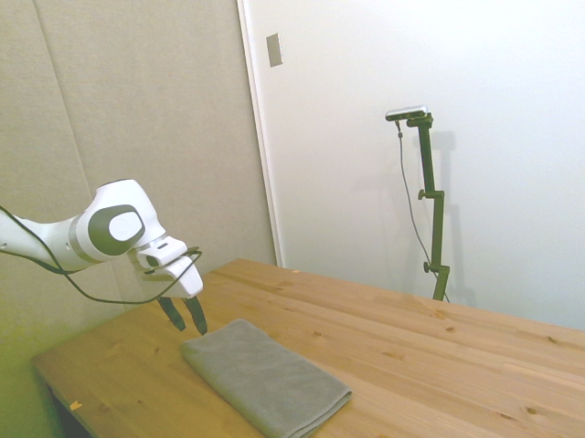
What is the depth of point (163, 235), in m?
0.705
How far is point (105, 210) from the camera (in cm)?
59.8
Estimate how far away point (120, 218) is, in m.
0.608
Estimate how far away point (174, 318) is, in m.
0.785
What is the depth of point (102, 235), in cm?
58.0
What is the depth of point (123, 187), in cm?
65.6
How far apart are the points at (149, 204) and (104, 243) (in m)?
0.130
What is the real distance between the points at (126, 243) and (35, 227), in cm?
15.4
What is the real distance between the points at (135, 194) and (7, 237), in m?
0.201
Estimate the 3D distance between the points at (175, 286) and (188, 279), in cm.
3.8
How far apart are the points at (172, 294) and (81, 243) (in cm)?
19.9
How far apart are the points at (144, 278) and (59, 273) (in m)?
0.163
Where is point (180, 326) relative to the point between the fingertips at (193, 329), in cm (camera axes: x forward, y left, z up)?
2.3, 3.4, 0.1
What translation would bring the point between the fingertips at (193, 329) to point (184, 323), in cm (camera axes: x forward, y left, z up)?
3.0, 2.8, 0.5
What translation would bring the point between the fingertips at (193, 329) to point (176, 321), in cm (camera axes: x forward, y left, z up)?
1.8, 4.1, 1.3
